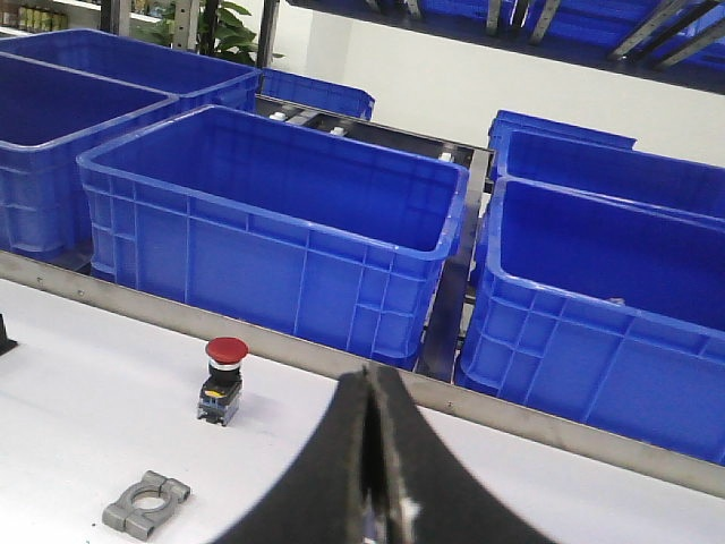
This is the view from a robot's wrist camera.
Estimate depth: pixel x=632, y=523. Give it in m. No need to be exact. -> Somewhere near 0.52 m.
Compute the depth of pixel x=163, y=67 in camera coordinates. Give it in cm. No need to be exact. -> Looks like 122 cm.
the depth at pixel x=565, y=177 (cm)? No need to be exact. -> Somewhere near 111 cm.
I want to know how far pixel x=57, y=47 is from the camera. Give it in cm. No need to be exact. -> 117 cm or so.
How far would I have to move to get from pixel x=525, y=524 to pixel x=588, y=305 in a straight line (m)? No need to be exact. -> It's about 0.52 m.
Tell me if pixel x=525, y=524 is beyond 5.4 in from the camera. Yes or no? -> no
